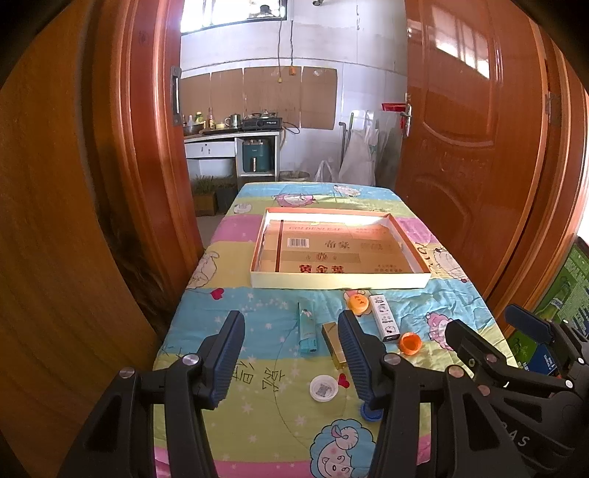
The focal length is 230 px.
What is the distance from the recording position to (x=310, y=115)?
6.145 ft

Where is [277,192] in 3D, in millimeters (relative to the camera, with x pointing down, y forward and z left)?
(-204, 692, 47)

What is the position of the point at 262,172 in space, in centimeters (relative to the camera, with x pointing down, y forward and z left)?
(-72.3, 182.5, 25.9)

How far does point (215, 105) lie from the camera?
177.6 centimetres

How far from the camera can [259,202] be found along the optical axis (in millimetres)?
623

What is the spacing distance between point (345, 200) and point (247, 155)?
141.0 centimetres

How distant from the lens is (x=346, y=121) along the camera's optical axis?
1.896m

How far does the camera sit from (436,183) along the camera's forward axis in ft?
2.566

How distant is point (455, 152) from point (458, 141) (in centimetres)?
4.7

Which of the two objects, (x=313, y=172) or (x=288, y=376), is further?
(x=313, y=172)

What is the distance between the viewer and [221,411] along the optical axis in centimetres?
19.1

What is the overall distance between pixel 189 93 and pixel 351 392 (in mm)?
2578

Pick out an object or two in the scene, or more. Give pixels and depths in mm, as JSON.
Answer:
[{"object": "white lighter", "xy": [384, 322], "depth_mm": 283}, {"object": "kitchen counter", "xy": [228, 135], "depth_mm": 1512}, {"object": "white cap", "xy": [323, 387], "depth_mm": 221}, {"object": "shallow cardboard tray", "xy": [339, 282], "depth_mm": 339}, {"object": "cartoon-print cloth", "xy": [257, 301], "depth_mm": 326}, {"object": "gold box", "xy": [333, 343], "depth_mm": 253}]

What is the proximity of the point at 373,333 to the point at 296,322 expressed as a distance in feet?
0.350

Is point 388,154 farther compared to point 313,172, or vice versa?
point 313,172

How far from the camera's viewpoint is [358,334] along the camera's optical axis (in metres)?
0.095

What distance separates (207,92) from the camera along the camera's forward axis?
1.686 meters

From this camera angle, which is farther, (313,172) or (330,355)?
(313,172)
